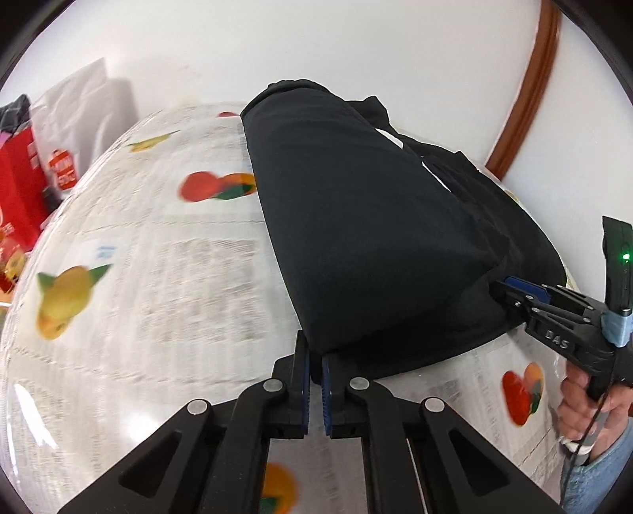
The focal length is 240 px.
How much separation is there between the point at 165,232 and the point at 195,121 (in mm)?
243

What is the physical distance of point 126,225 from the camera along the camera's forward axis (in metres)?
0.136

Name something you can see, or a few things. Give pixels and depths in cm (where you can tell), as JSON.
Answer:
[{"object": "desk", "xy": [158, 276], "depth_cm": 11.9}, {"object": "black garment", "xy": [367, 221]}, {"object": "red box", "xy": [18, 186]}]

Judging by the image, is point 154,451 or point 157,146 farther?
point 157,146

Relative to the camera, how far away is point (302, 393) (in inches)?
2.91

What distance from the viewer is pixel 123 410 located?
0.072 m

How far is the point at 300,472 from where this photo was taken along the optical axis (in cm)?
7.9

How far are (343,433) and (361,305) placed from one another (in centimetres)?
5.2

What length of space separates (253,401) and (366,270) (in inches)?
2.62

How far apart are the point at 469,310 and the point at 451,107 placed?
0.646 meters

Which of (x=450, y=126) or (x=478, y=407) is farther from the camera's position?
(x=450, y=126)

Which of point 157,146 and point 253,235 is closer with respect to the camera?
point 253,235

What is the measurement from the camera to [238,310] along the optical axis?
0.120 meters

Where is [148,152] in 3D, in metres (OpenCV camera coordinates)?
(-0.180, -0.134, 0.202)

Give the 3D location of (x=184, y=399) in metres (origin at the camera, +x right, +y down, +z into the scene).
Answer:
(-0.056, 0.055, 0.086)

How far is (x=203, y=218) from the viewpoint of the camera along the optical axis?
155 mm

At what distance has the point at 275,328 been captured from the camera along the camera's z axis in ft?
0.391

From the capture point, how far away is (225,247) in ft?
0.471
